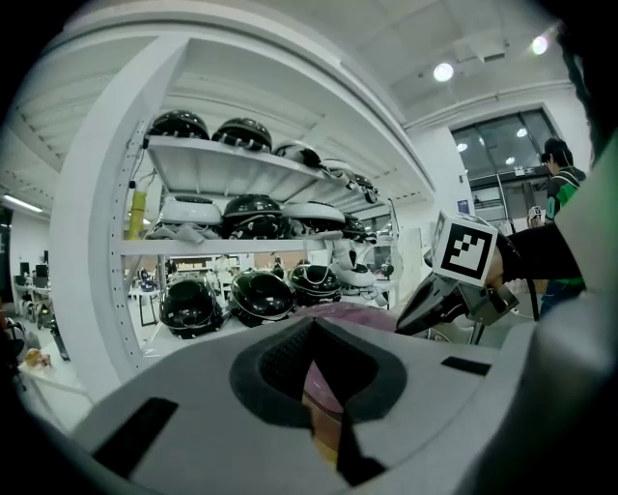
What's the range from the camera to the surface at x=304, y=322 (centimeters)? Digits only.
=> 9.4
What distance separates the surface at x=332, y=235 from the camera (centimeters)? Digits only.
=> 78.6
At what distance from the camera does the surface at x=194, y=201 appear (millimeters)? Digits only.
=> 489
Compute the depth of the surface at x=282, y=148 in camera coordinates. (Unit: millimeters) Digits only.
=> 768
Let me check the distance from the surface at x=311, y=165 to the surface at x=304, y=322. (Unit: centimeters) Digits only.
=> 84.7
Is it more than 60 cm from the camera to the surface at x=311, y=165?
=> yes
